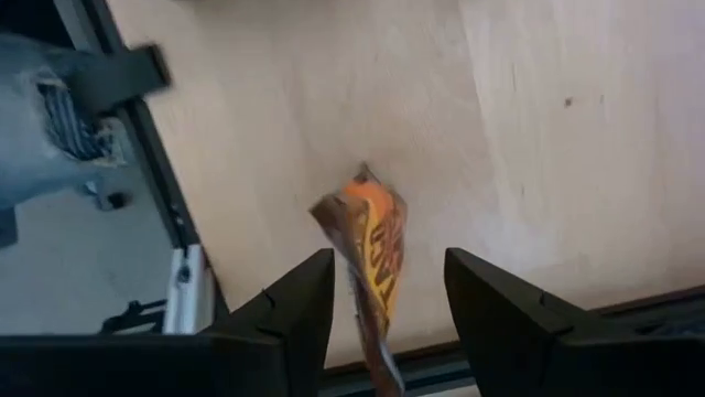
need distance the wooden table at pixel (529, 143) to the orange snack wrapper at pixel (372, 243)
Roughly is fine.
12cm.

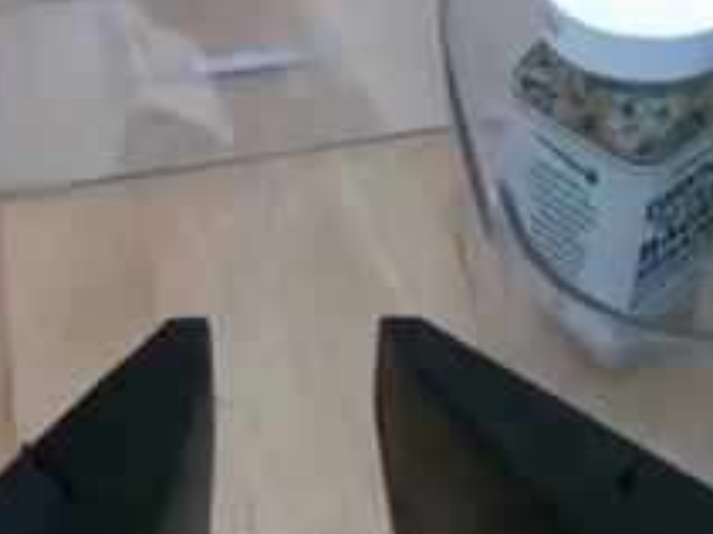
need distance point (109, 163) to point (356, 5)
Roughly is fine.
13cm.

